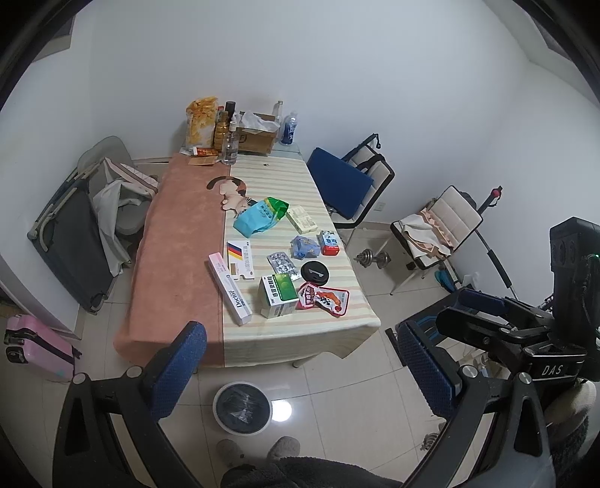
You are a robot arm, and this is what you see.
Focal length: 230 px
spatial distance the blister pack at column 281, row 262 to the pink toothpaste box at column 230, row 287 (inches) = 6.9
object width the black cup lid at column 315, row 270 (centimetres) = 8.5
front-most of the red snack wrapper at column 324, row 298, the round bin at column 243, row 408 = red snack wrapper
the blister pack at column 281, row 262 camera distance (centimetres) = 65.9
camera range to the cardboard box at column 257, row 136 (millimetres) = 921
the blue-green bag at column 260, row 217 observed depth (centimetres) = 68.6
